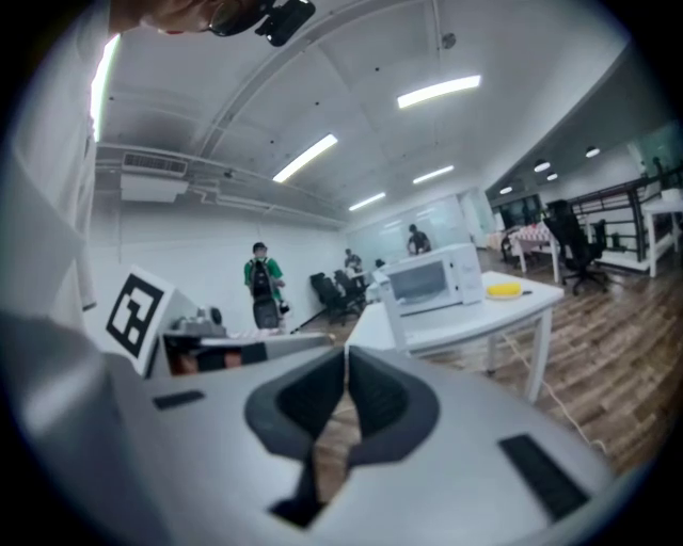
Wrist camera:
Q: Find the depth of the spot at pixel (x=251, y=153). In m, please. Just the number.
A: 2.41
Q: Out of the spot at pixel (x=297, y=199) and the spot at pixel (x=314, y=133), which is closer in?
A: spot at pixel (x=314, y=133)
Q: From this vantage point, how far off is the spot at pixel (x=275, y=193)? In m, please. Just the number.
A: 3.61
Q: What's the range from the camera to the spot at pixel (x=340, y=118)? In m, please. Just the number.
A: 2.35
